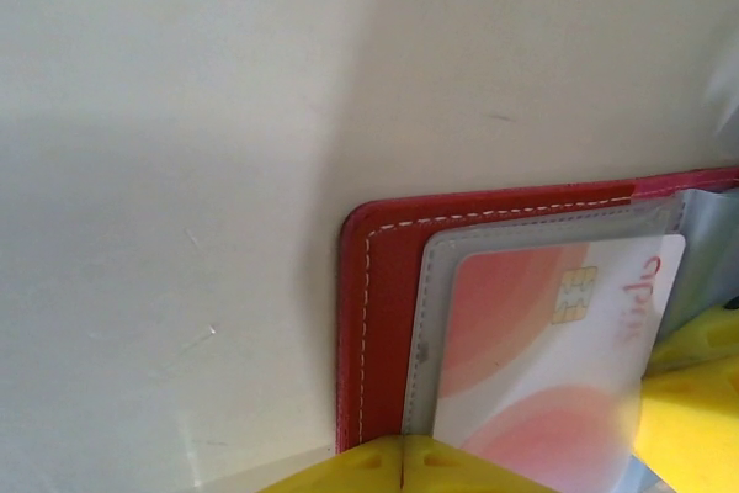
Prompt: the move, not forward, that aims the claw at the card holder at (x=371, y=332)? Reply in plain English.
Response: The move is 0.5 centimetres to the left and 3.2 centimetres up.

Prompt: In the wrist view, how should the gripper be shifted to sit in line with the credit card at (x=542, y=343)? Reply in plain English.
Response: That's 2.7 centimetres to the right and 2.1 centimetres up.

